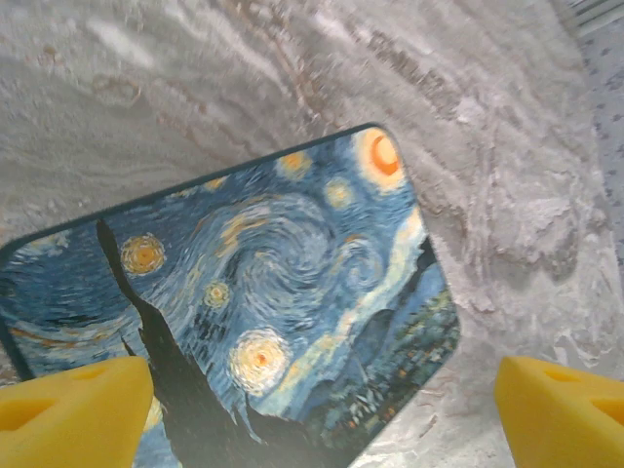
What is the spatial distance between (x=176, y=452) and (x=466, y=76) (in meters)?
0.414

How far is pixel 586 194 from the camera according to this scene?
54.6 centimetres

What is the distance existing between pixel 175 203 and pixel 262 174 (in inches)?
1.43

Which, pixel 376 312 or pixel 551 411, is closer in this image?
pixel 551 411

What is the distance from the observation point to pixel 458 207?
1.180 feet

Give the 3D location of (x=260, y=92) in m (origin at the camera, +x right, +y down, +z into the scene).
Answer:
(-0.031, -0.090, 0.242)

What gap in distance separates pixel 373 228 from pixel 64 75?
16.2 centimetres

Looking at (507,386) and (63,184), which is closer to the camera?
(507,386)

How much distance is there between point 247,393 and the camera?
0.133 m

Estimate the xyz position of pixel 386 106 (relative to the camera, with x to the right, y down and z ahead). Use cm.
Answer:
(6.3, -10.5, 31.4)

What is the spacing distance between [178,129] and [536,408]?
0.650 ft

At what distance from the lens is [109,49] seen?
0.191 meters

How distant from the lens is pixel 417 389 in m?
0.184

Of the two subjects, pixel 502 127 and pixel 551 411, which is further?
pixel 502 127

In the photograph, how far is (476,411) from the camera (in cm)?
33.6

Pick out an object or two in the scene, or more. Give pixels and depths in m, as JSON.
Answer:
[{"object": "blue-and-yellow starry-night painted box", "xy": [292, 292], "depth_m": 0.149}]

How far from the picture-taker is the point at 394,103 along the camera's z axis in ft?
1.050

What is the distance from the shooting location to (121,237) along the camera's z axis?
0.381 feet
